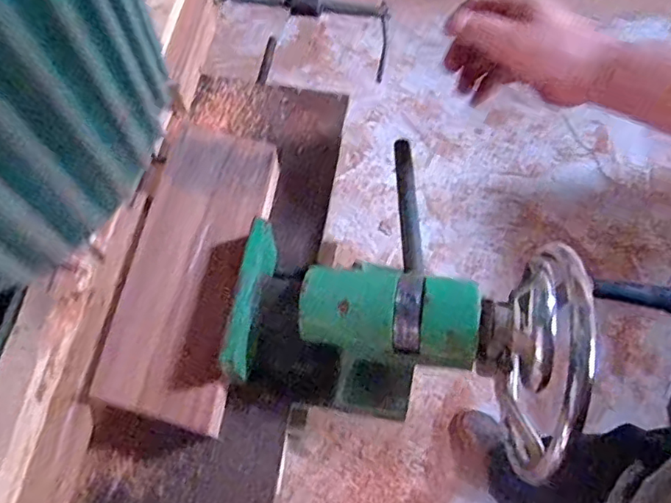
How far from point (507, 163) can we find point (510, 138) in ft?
0.234

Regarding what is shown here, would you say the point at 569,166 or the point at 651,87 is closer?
the point at 651,87

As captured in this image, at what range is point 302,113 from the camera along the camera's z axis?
0.594 metres

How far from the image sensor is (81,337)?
1.487ft

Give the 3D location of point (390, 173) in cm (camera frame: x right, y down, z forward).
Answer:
(14.8, -21.2, 152.2)

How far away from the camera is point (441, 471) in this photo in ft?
4.111

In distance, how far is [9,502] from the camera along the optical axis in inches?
15.62

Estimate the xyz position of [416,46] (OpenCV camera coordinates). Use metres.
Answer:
(0.238, -0.599, 1.647)

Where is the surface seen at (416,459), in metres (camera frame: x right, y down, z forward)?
(0.182, 0.467, 1.261)

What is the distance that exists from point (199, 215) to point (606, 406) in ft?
3.778

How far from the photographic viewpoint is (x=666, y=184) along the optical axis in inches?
55.94

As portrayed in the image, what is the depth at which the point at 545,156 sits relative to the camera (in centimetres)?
151.4

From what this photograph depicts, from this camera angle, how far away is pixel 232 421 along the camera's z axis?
0.474m

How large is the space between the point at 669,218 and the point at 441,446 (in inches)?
32.04

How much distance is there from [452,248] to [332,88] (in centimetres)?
60.1

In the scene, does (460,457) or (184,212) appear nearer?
(184,212)

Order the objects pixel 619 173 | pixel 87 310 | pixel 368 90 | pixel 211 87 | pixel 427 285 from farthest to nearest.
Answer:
pixel 368 90, pixel 619 173, pixel 211 87, pixel 87 310, pixel 427 285

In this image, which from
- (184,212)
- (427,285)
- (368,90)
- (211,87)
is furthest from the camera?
(368,90)

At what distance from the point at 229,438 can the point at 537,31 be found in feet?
1.332

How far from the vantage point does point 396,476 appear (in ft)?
4.112

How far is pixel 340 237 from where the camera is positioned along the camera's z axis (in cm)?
145.6

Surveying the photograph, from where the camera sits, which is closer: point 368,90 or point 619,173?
point 619,173

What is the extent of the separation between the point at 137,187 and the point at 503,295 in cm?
102.3
